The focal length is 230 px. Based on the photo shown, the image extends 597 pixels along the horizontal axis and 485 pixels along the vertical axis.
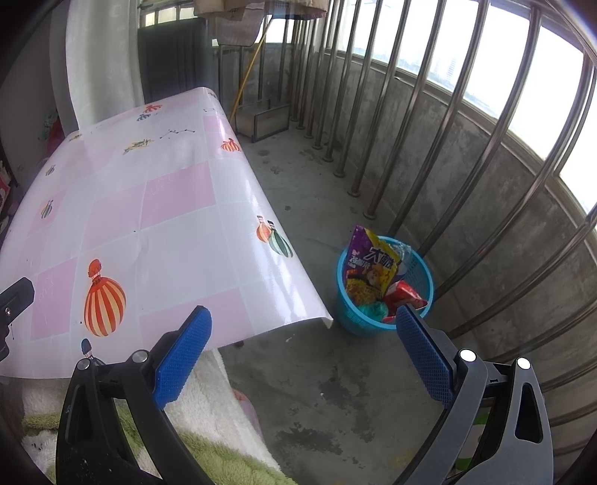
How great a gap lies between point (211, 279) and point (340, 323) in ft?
1.735

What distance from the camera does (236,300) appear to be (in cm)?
16.8

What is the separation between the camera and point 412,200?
26.43 inches

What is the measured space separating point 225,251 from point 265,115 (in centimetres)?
123.7

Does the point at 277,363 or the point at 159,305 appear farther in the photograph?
the point at 277,363

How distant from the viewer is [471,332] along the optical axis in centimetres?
61.7

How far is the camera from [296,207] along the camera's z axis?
36.06 inches

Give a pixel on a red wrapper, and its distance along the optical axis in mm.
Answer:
[405,295], 510 mm

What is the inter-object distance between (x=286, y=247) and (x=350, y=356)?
49.7cm

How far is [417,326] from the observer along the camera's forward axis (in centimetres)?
8.5

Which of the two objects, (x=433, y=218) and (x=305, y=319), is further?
(x=433, y=218)

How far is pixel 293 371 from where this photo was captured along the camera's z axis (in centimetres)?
54.3

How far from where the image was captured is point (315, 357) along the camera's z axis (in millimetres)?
573

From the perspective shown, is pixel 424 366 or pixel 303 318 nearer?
pixel 424 366

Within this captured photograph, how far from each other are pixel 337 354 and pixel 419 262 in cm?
33.2

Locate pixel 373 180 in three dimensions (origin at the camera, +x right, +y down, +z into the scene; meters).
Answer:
(0.313, -0.297, 0.994)

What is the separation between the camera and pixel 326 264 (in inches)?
30.11

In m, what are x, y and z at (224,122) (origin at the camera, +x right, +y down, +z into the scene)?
(-0.161, -0.243, 0.387)

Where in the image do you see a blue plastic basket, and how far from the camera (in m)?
(420, 274), 0.536 m
